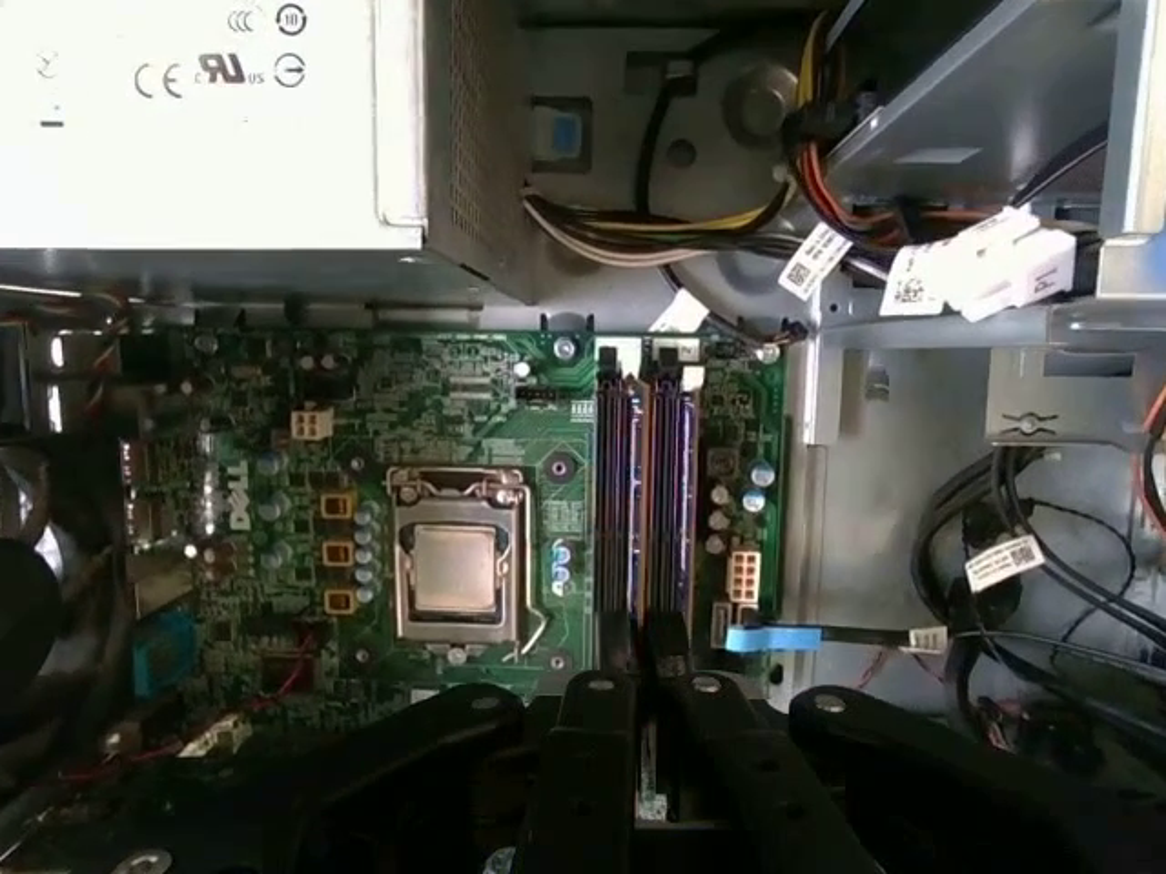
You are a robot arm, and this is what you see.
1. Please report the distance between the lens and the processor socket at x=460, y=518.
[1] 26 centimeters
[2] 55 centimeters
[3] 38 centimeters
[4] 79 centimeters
1
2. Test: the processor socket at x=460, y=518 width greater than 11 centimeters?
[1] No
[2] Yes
1
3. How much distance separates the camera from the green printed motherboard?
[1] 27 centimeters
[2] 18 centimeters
1
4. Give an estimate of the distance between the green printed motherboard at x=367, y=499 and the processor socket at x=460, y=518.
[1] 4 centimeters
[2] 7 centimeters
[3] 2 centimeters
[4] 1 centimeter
1
